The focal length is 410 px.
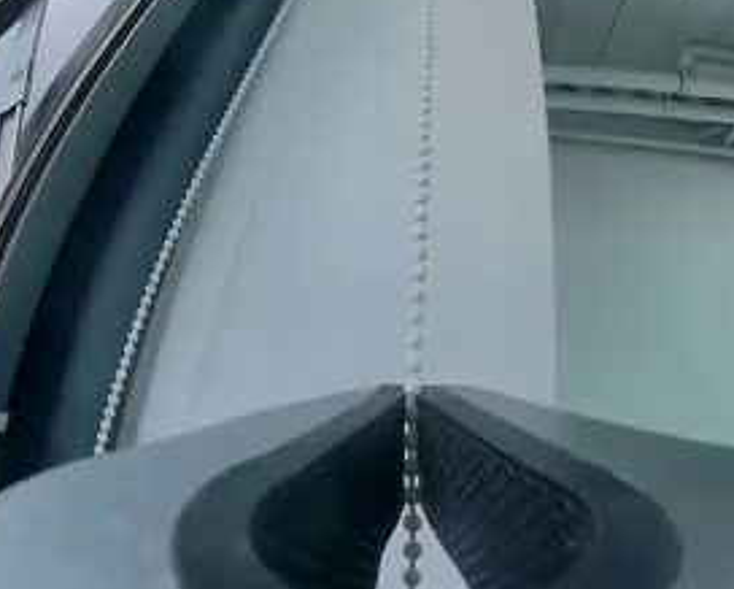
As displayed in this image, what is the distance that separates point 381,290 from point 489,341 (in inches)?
2.46

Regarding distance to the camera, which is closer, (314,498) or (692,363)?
(314,498)

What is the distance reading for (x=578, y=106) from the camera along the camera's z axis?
5.079ft

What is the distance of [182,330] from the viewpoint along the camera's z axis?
0.766 feet

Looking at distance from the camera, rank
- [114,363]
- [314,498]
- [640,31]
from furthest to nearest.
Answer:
[640,31] → [114,363] → [314,498]

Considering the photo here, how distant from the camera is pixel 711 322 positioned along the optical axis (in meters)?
1.550

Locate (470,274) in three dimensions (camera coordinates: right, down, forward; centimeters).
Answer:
(5.5, -1.0, 21.5)

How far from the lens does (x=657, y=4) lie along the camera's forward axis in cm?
121.3

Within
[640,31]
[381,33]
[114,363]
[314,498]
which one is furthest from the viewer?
[640,31]

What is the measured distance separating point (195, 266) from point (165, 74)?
13.6 cm

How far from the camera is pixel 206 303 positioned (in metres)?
0.236

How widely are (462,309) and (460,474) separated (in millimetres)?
123

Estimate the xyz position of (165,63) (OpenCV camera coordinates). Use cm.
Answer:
(-14.5, -15.4, 24.0)

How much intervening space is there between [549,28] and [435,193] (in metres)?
1.895

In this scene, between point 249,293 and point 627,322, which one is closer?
point 249,293

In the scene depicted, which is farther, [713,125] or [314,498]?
[713,125]

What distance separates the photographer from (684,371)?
1546 mm

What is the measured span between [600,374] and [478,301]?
1.707m

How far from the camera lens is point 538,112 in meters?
0.234

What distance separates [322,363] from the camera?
21.5cm

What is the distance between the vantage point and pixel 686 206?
163.9 centimetres

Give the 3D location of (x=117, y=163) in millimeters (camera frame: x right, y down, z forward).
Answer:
(-156, -74, 223)

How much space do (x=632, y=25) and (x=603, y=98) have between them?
1.282ft
